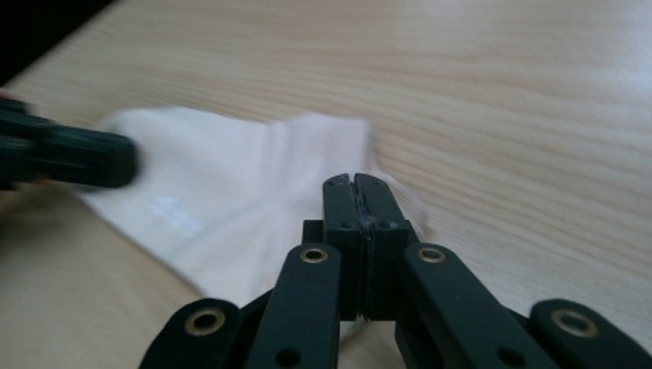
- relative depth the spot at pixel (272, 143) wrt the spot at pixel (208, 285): 4.0 centimeters
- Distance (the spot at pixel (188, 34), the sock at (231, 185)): 21.0 centimeters
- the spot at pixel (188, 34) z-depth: 29.4 centimeters
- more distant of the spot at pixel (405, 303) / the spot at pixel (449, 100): The spot at pixel (449, 100)
